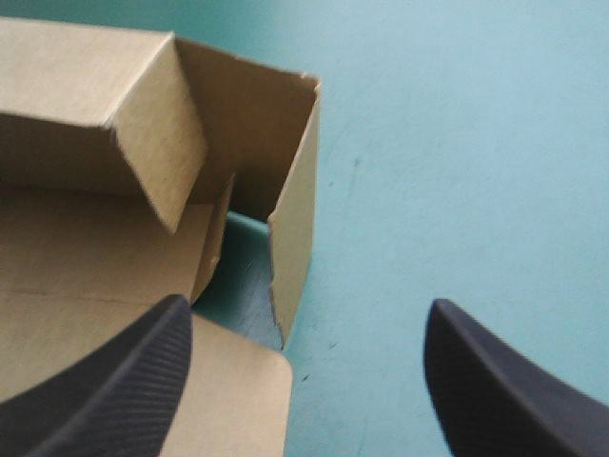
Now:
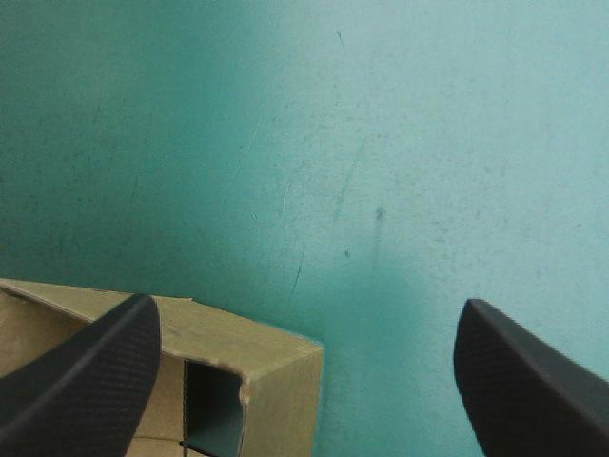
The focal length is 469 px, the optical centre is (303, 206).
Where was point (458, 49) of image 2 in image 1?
[409, 82]
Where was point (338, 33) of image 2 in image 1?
[333, 65]
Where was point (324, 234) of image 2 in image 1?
[316, 172]
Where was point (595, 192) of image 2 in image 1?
[497, 163]
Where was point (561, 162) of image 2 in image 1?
[475, 145]
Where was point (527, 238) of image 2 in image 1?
[455, 184]
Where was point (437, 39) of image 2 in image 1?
[396, 76]
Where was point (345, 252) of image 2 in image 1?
[330, 184]
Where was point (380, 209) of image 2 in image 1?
[356, 161]
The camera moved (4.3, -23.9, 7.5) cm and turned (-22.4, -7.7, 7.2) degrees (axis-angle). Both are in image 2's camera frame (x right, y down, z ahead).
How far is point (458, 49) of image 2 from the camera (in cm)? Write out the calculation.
Same point in image 1: (409, 82)
Lens distortion: small
With the camera's turn undone = (409, 82) rotated by (22.4, 7.7, -7.2) degrees = (476, -184)
Shift in y = -184 - 49 = -233 px
Pixels from centre = -184 - 206 = -390 px
Depth = (focal length * move down - pixels from centre * move ahead) / shift = (469 * (-23.9) - (-390) * 7.5) / (-233) = (-11209.1 - (-2925)) / (-233) = -8284.1 / (-233) = 35.6 cm
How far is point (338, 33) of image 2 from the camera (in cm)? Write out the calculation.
Same point in image 1: (333, 65)
Lens distortion: small
With the camera's turn undone = (333, 65) rotated by (22.4, 7.7, -7.2) degrees = (377, -189)
Shift in y = -189 - 33 = -222 px
Pixels from centre = -189 - 206 = -395 px
Depth = (focal length * move down - pixels from centre * move ahead) / shift = (469 * (-23.9) - (-395) * 7.5) / (-222) = (-11209.1 - (-2962.5)) / (-222) = -8246.6 / (-222) = 37.1 cm
